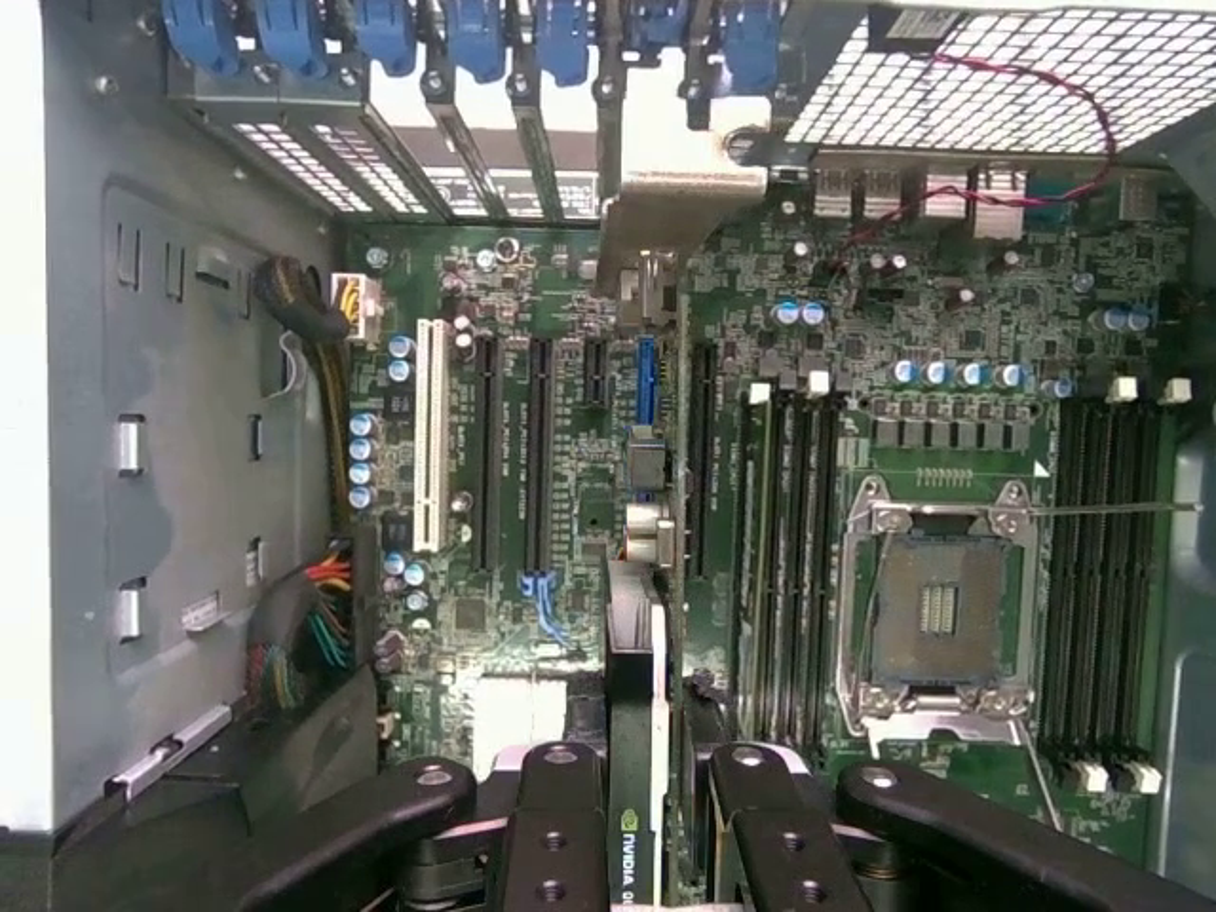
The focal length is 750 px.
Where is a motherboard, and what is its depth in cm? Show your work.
Position in the image: (909, 426)
Edge pixels: (356, 508), (1167, 518)
Size in the image = sqrt((1167 - 356)^2 + (518 - 508)^2) = 811 px
Actual size: about 31.5 cm
Distance from the camera = focal length * actual size / size in the image = 750 * 31.5 / 811 = 29.1 cm
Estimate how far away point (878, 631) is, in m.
0.290
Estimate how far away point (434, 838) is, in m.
0.091
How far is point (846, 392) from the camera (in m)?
0.270
